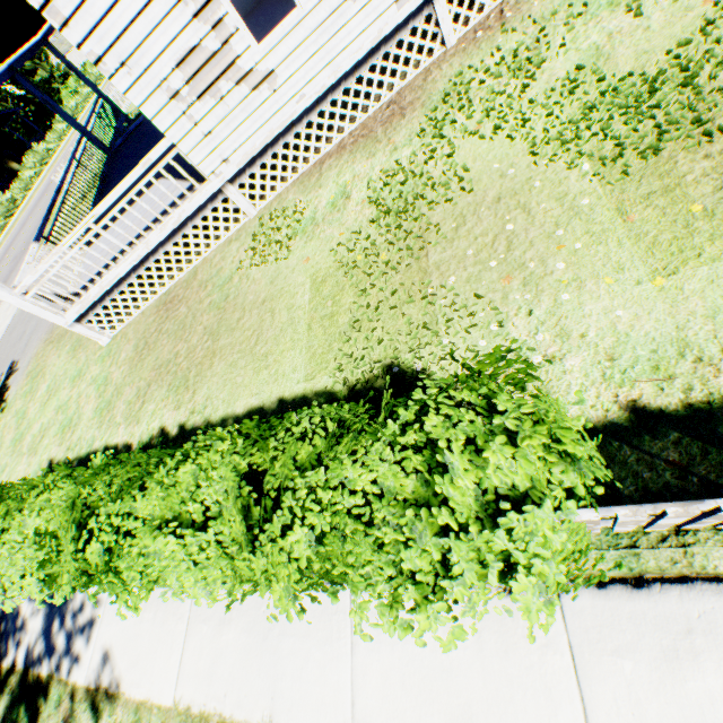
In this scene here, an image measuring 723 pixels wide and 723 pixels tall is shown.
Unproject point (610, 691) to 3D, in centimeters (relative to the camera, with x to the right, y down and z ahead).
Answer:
(160, 213, 233)

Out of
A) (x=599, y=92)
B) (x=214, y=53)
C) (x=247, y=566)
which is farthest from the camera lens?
(x=214, y=53)

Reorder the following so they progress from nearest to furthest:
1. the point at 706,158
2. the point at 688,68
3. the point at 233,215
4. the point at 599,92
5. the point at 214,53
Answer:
the point at 706,158
the point at 688,68
the point at 599,92
the point at 214,53
the point at 233,215

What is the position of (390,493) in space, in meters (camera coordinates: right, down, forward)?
(0.16, 0.71, 1.96)

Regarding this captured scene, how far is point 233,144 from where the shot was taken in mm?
6820

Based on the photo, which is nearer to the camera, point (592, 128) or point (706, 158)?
point (706, 158)

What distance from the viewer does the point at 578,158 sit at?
4.25m

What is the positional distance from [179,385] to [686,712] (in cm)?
710

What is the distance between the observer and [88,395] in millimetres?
8391

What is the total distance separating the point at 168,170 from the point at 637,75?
9960mm

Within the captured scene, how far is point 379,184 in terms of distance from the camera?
6.09m

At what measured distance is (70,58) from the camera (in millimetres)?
75562

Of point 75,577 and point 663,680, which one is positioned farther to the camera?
point 75,577

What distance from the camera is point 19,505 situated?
4250 mm

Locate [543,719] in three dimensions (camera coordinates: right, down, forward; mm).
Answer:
(1225, 2401, 2428)

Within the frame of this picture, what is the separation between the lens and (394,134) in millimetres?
6484

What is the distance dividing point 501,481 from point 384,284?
12.3 ft

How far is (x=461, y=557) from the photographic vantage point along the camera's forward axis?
5.23 feet

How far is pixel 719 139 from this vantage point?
3547 mm

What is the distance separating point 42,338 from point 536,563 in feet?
51.4

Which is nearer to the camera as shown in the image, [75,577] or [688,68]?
[75,577]

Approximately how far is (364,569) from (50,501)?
4.01m

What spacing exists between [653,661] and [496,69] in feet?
24.3
